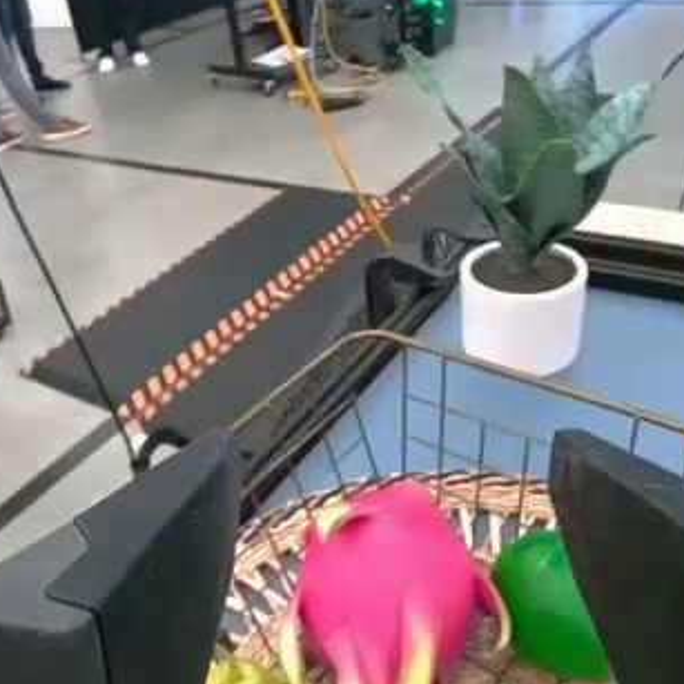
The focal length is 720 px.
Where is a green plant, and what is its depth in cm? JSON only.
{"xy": [553, 130], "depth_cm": 46.1}
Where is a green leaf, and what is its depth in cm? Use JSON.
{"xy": [613, 128], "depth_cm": 47.2}
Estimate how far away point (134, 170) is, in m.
3.745
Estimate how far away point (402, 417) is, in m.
0.536
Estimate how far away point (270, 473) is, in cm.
49.0
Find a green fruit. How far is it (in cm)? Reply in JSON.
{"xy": [553, 629], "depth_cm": 31.5}
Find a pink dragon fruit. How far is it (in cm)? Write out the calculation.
Location: (395, 584)
Endpoints: (306, 535), (442, 679)
Size in the image = √((442 - 306)² + (679 - 535)²) = 198 px
Real size ≈ 9.1 cm
Depth = focal length · real size / size in the image = 720 · 9.1 / 198 = 33.1 cm
